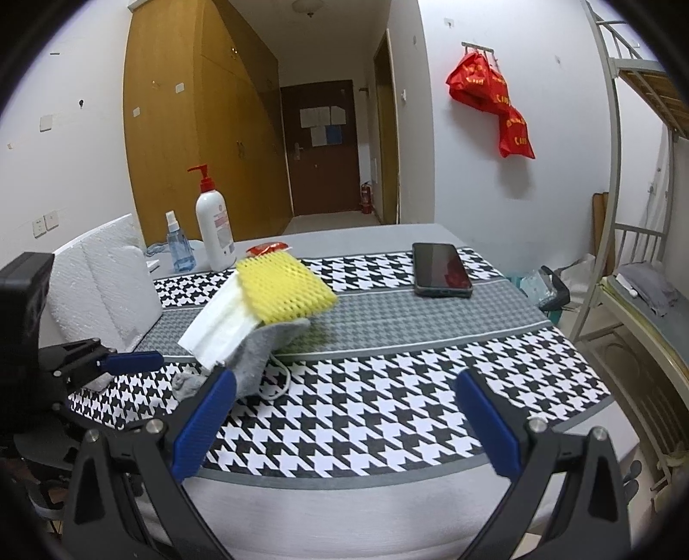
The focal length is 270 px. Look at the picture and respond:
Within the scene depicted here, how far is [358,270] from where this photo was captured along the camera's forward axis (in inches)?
16.01

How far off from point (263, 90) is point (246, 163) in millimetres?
1242

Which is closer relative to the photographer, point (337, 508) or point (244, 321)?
point (337, 508)

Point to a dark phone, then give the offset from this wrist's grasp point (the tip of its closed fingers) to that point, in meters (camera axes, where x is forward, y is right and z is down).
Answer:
(439, 269), offset (0.231, 0.134, -0.070)

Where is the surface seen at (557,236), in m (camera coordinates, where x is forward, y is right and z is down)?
(1.343, 1.454, -0.390)

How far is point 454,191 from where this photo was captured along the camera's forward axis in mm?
1241

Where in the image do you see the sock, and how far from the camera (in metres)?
(254, 362), 0.180 metres

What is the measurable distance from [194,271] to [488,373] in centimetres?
52.6

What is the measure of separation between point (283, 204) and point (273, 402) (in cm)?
346.4

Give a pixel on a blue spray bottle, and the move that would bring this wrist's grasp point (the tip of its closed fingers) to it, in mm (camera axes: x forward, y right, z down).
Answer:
[179, 250], offset (330, -340, -124)

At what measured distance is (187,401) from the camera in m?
0.08

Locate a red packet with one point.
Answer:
(267, 248)

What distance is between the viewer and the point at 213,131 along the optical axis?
4.306 ft

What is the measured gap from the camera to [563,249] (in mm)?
1391

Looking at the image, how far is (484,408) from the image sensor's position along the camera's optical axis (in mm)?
81

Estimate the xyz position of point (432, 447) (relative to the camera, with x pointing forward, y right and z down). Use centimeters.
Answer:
(15.6, 6.1, 10.9)

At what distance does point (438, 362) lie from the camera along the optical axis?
0.746 ft

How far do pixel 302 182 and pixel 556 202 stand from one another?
3.34m

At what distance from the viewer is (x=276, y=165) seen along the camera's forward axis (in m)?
2.95

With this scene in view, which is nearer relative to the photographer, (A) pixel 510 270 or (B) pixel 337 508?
(B) pixel 337 508

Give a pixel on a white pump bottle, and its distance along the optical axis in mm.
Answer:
(214, 233), 418 mm

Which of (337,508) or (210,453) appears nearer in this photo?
(337,508)
